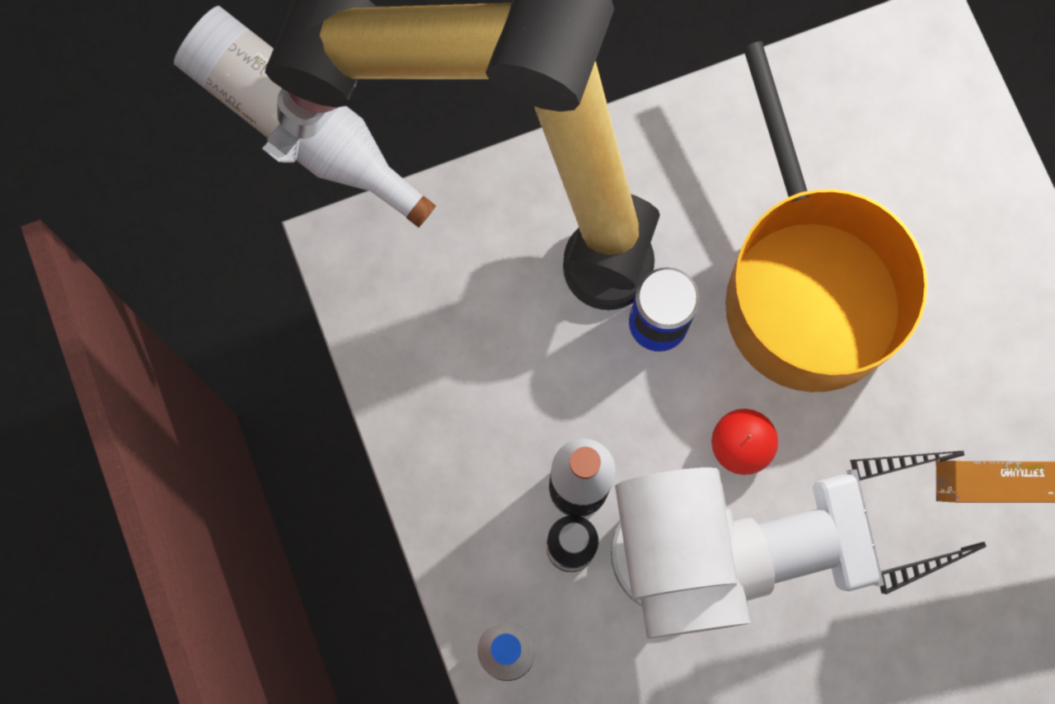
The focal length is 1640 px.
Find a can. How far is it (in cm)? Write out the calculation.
Location: (663, 308)
Edges: (634, 299), (693, 319)
Size in the image = sqrt((693 - 634)^2 + (319 - 299)^2) = 62 px
True size ≈ 6.4 cm
Distance from the camera = focal length * true size / size in the image = 1640 * 6.4 / 62 = 169.3 cm
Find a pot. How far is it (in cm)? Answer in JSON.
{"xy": [820, 274], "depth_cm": 182.6}
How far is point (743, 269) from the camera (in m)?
1.827
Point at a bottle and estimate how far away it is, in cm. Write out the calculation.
Location: (506, 650)
Edges: (486, 630), (527, 671)
Size in the image = sqrt((527 - 486)^2 + (671 - 630)^2) = 58 px
True size ≈ 5.8 cm
Distance from the camera = focal length * true size / size in the image = 1640 * 5.8 / 58 = 164.0 cm
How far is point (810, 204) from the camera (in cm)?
177.1
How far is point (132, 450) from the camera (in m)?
1.629
